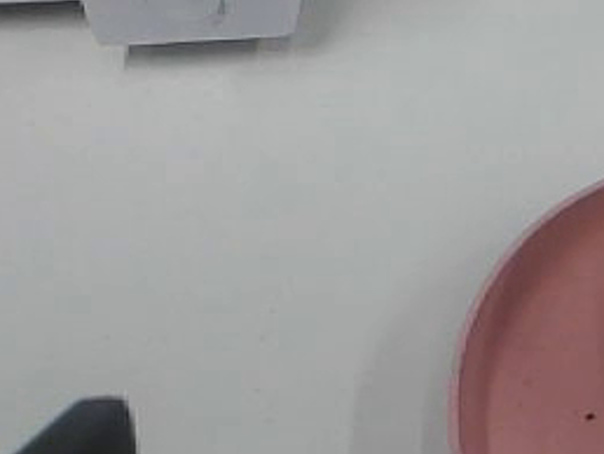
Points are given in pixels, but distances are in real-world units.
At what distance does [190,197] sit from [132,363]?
80 mm

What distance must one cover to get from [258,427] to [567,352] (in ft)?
0.364

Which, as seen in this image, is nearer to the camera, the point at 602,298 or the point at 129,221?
the point at 602,298

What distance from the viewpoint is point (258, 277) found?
457 millimetres

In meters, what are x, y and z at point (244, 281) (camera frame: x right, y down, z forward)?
(-0.022, 0.021, 0.457)

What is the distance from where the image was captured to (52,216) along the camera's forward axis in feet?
1.630

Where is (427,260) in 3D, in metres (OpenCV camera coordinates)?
(0.048, 0.013, 0.449)

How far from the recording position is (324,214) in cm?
47.2

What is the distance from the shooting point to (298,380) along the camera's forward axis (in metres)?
0.425

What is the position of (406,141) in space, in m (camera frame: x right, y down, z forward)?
(0.044, -0.036, 0.490)

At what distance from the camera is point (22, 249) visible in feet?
1.598

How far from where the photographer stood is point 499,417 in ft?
1.302

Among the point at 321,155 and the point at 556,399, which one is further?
the point at 321,155

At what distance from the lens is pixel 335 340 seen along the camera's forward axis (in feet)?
1.421

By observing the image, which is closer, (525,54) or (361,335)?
(361,335)

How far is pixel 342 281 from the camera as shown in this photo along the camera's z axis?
1.474 ft

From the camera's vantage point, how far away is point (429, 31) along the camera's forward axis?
0.532 metres

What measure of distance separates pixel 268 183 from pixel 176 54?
98 mm

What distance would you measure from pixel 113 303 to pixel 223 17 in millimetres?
136

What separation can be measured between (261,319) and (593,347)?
0.405ft

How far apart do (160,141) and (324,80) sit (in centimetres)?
7.6
